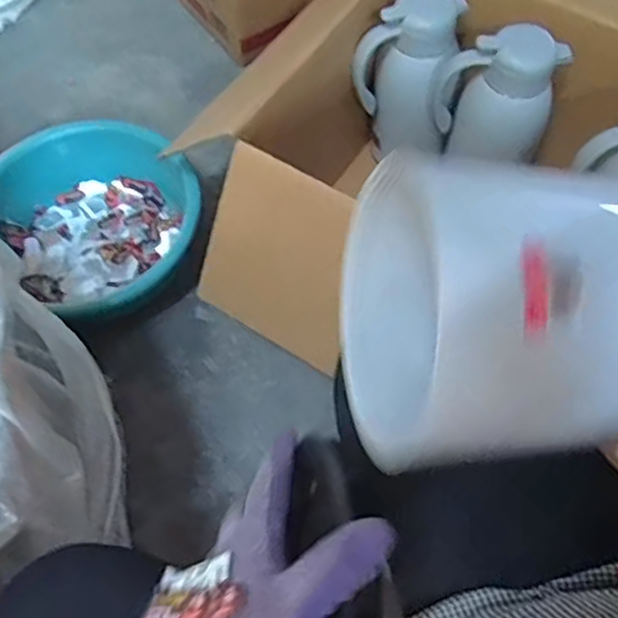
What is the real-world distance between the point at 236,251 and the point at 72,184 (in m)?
0.46

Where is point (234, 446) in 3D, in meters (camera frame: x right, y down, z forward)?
(-0.104, 0.191, 0.901)

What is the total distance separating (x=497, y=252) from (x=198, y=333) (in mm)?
781

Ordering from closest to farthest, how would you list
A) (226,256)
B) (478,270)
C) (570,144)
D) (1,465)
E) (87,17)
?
(478,270), (1,465), (226,256), (570,144), (87,17)

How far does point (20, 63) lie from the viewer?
1.29m

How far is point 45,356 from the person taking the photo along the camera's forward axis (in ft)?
2.26

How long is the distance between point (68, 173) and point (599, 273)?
3.265 feet

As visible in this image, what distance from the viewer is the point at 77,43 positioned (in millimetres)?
1357

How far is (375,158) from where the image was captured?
3.668ft

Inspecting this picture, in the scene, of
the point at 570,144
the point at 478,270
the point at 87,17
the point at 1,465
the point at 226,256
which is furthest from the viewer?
the point at 87,17

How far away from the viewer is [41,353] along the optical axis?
0.69 meters

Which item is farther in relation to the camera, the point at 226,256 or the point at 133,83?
the point at 133,83

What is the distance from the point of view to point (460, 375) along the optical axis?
24.0cm

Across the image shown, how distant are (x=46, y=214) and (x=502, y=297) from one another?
0.99m

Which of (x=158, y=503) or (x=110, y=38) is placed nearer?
(x=158, y=503)

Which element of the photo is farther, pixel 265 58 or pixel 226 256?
pixel 265 58

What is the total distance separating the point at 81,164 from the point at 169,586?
0.89 metres

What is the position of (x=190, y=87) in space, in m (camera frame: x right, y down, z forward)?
(-0.234, -0.437, 1.261)

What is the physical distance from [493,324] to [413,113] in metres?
0.80

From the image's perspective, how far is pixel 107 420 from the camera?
65.6 centimetres

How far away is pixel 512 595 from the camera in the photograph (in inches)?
16.74

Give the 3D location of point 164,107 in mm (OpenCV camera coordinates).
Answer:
(-279, -391, 1240)

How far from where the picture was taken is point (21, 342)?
691 mm
